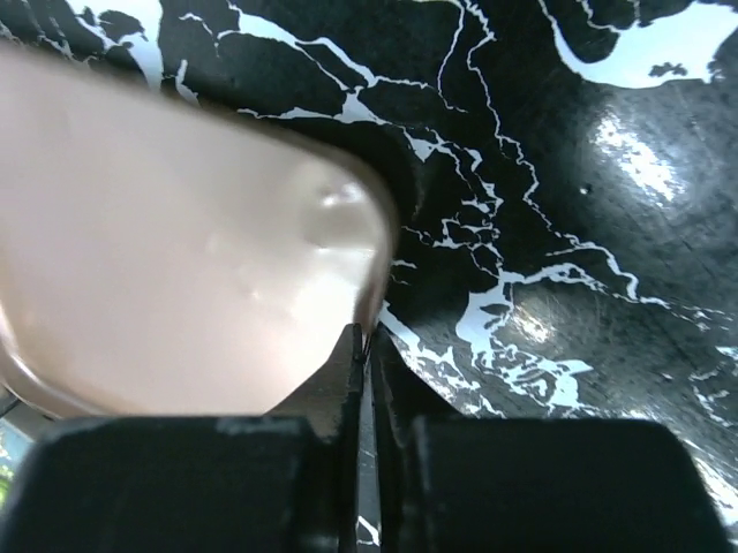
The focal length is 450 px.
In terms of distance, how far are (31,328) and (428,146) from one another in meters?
0.21

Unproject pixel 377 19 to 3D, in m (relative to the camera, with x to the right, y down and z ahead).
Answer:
(0.001, -0.062, 0.106)

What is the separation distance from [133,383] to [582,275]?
19.5cm

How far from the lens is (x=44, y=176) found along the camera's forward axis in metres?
0.16

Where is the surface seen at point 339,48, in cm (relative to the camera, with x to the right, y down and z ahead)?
(-0.8, -5.8, 11.2)

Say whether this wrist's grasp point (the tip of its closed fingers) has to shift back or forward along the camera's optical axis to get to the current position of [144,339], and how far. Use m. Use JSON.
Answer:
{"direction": "forward", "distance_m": 0.040}

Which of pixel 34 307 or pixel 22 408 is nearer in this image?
pixel 34 307

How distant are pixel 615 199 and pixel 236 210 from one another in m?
0.11

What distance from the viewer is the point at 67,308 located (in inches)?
7.78

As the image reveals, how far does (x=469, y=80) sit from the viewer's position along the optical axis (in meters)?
0.11

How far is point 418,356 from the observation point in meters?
0.15

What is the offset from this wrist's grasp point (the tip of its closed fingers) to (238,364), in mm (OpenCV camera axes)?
(-51, 13, 28)

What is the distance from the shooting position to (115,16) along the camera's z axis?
0.13 meters

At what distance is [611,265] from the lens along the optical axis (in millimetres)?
118

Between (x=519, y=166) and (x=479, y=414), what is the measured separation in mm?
89

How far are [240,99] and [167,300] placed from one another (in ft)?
0.28

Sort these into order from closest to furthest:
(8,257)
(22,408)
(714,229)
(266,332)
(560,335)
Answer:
(714,229), (560,335), (266,332), (8,257), (22,408)

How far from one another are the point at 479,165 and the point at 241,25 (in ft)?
0.23

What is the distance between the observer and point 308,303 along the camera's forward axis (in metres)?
0.15

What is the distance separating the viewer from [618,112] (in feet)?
0.33

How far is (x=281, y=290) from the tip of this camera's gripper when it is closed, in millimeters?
33

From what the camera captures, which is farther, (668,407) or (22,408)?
(22,408)

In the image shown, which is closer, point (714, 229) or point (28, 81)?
point (714, 229)

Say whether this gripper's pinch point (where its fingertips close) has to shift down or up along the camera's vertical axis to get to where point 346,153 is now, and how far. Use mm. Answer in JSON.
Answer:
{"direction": "up", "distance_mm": 55}

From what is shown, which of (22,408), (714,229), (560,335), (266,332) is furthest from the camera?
(22,408)

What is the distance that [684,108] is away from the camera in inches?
3.79

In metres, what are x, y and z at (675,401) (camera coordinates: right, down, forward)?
(0.090, 0.036, 0.133)
